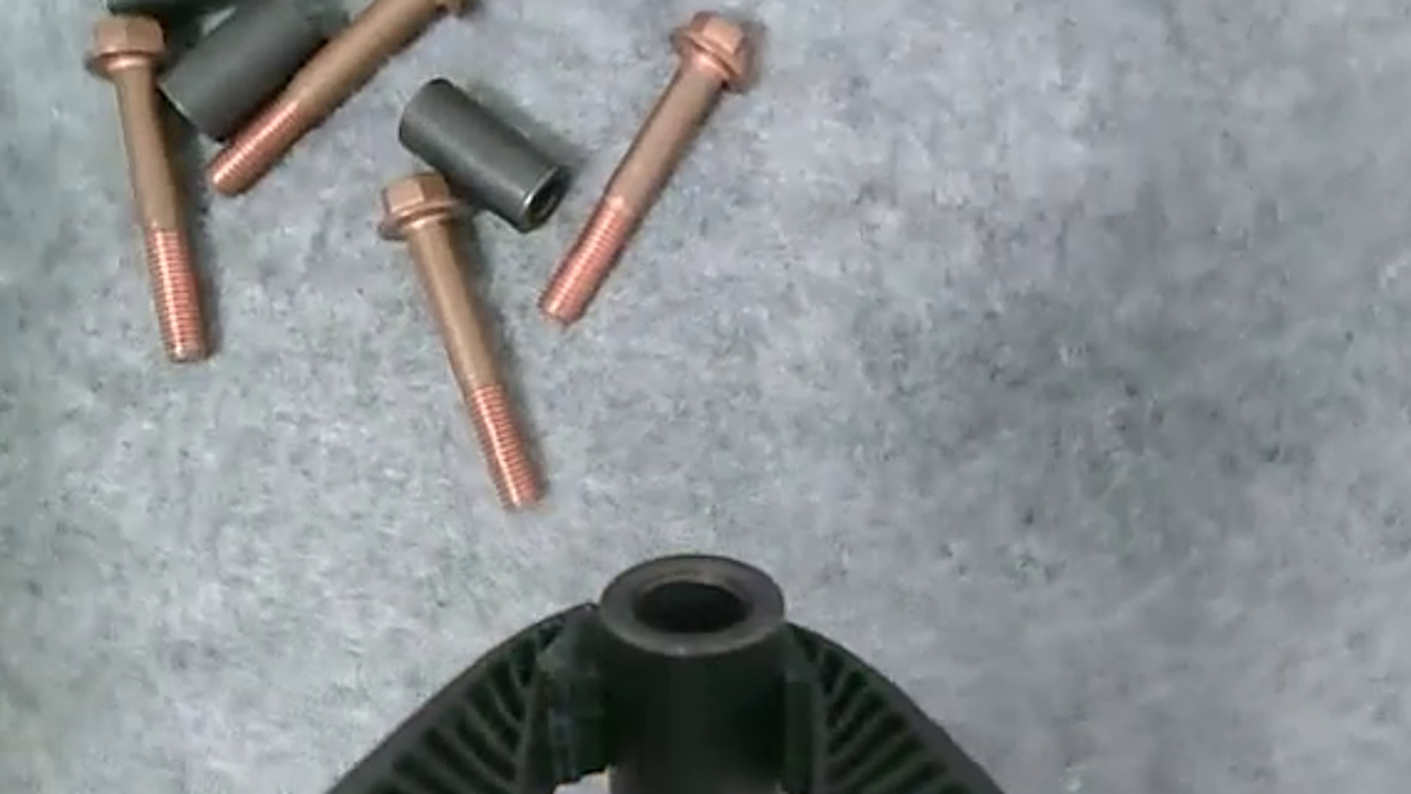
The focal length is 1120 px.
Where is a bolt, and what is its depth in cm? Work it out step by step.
Location: (648, 165)
Opposite edges: (583, 310), (731, 17)
Apparent span = √((731 − 583)² + (310 − 17)²) = 328 px
True span ≈ 7.2 cm
Distance = focal length × true span / apparent span = 1120 × 7.2 / 328 = 24.6 cm
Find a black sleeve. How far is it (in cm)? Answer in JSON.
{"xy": [690, 738], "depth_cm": 11.6}
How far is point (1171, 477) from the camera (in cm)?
25.5
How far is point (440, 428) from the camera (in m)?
0.255
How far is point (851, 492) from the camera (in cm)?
25.5
